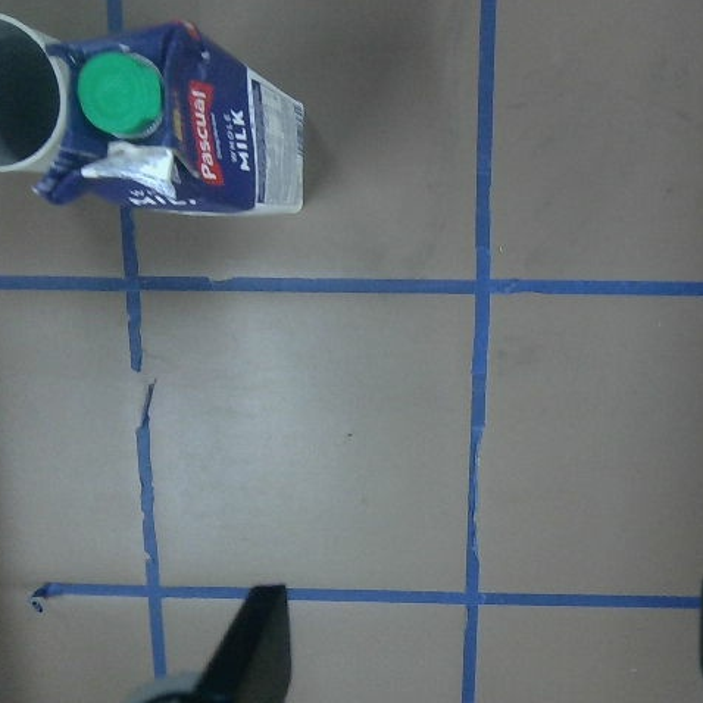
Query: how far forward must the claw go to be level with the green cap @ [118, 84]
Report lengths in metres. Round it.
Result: about 0.12 metres
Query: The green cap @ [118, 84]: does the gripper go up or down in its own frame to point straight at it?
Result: up
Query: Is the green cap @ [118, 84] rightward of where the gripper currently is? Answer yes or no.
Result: no
